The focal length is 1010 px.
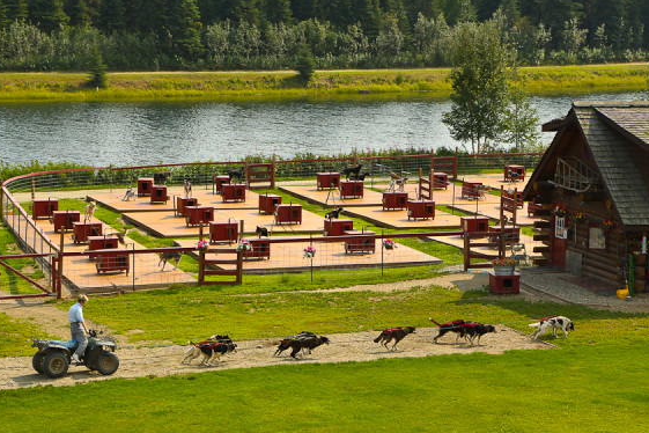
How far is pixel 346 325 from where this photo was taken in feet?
90.0

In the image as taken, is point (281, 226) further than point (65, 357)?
Yes

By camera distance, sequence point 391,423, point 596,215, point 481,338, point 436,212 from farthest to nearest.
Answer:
point 436,212 > point 596,215 > point 481,338 > point 391,423

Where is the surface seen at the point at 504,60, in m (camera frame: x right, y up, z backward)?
(12.16, 10.48, -68.39)

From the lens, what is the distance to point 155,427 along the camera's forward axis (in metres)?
19.0

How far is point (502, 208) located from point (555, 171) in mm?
6188

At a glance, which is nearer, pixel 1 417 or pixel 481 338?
pixel 1 417

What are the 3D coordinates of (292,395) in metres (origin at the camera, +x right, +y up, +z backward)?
(-0.67, -3.70, -20.95)

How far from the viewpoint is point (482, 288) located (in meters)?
32.2

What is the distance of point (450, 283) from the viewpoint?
3306 cm

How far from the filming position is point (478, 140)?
70.7 m

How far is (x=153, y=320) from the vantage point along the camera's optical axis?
92.1ft

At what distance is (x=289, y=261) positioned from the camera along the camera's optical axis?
123 ft

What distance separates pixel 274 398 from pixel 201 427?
84.9 inches

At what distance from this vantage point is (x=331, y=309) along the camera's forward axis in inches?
1157

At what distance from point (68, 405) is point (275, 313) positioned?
9.56 meters

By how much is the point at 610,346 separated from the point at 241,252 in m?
12.5

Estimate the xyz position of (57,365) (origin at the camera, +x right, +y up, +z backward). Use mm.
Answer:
(-5852, -3255, -22127)

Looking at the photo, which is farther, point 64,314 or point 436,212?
point 436,212

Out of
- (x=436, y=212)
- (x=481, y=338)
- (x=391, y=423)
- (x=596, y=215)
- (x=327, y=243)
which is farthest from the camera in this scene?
(x=436, y=212)

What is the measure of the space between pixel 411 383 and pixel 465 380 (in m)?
1.28

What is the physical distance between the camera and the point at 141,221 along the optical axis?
4574cm

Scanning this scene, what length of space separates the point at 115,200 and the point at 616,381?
112ft
